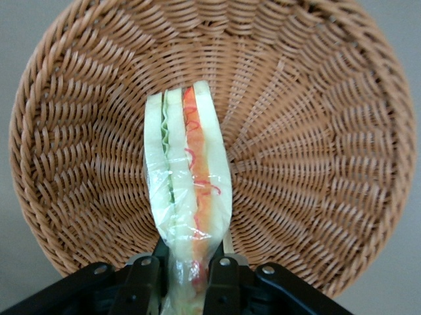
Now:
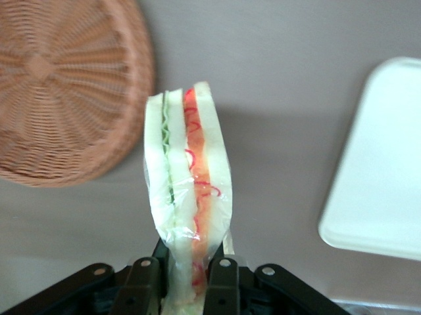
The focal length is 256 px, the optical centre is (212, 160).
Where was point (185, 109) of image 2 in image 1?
moved
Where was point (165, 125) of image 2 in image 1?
moved
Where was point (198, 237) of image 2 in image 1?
moved
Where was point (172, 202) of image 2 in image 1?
moved
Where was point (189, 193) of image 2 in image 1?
moved
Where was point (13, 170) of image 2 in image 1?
hidden
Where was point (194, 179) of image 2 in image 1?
moved
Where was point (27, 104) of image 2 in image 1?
hidden
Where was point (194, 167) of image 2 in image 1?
moved
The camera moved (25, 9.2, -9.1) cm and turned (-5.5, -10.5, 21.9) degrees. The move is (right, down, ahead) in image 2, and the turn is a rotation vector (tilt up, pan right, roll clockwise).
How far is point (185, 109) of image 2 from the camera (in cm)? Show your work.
In image 1: it moved, so can't triangulate
Depth by eye ≈ 16.5 cm
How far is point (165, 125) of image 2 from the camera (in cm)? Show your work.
In image 1: it moved, so can't triangulate
Depth by eye ≈ 15.7 cm
